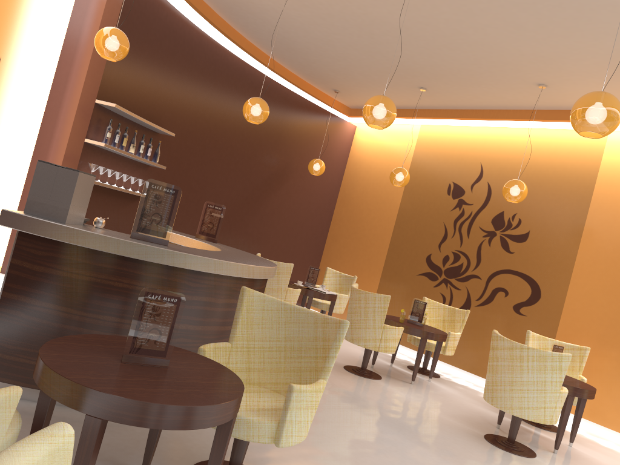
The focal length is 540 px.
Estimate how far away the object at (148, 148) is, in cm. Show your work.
Edges: (152, 138), (146, 159)
Actual size ≈ 28.2 cm
Size in pixels = √((152 − 146)² + (159 − 138)²) = 22 px
Distance from the camera = focal length × actual size ÷ size in pixels = 540 × 28.2 ÷ 22 = 692.2 cm
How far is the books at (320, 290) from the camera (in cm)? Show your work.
Edges: (307, 287), (336, 294)
Actual size ≈ 45.2 cm
Size in pixels = √((336 − 307)² + (294 − 287)²) = 30 px
Distance from the camera = focal length × actual size ÷ size in pixels = 540 × 45.2 ÷ 30 = 813.6 cm
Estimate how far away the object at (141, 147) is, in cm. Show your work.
Edges: (144, 134), (138, 156)
Actual size ≈ 27.7 cm
Size in pixels = √((144 − 138)² + (156 − 134)²) = 23 px
Distance from the camera = focal length × actual size ÷ size in pixels = 540 × 27.7 ÷ 23 = 650.3 cm
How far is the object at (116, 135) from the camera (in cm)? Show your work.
Edges: (119, 122), (114, 147)
Actual size ≈ 28.7 cm
Size in pixels = √((119 − 114)² + (147 − 122)²) = 25 px
Distance from the camera = focal length × actual size ÷ size in pixels = 540 × 28.7 ÷ 25 = 619.9 cm
